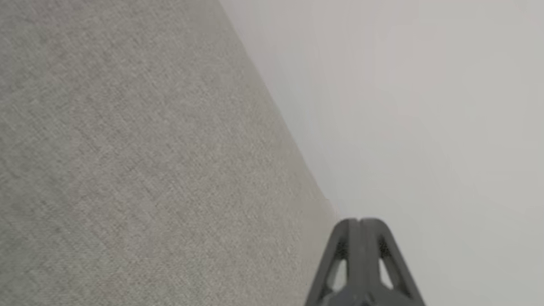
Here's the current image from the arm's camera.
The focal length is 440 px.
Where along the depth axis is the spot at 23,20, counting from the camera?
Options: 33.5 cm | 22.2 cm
22.2 cm
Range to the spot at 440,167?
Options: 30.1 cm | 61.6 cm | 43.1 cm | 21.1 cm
61.6 cm
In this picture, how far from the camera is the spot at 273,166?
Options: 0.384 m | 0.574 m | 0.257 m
0.384 m
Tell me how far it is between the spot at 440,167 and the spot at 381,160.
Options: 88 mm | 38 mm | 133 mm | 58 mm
88 mm
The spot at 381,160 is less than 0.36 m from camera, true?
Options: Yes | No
No
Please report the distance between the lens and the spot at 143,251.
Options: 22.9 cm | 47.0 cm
22.9 cm
